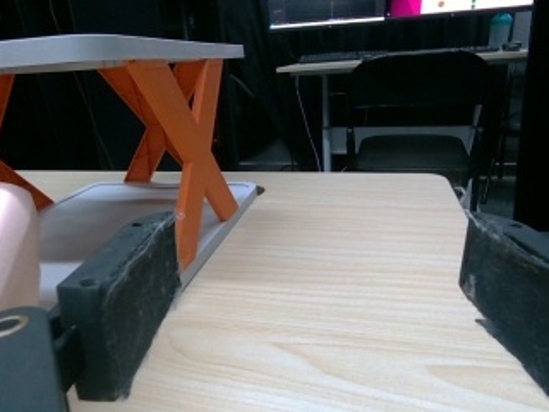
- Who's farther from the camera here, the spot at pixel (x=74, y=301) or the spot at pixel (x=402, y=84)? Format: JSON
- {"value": "spot at pixel (x=402, y=84)"}
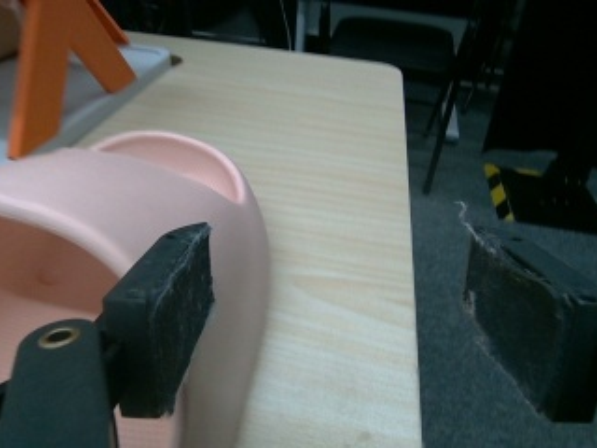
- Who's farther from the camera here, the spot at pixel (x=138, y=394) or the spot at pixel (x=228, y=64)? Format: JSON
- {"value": "spot at pixel (x=228, y=64)"}
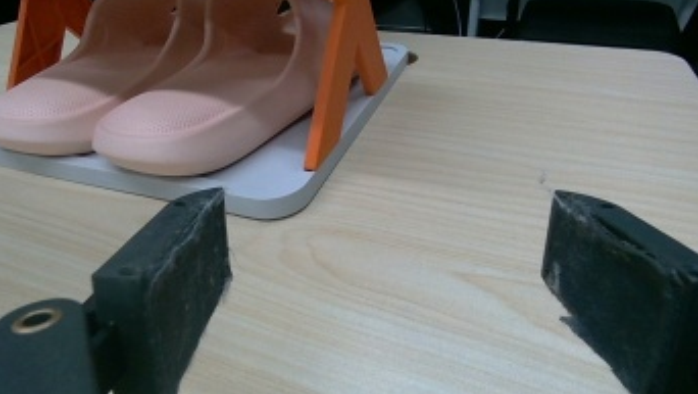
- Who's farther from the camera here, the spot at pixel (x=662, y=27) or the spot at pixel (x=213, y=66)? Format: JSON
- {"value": "spot at pixel (x=662, y=27)"}
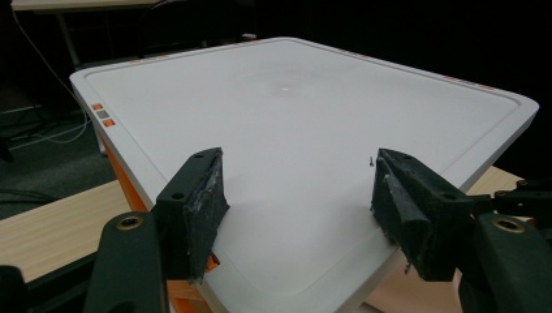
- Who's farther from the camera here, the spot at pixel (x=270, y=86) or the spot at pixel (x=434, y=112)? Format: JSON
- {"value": "spot at pixel (x=270, y=86)"}
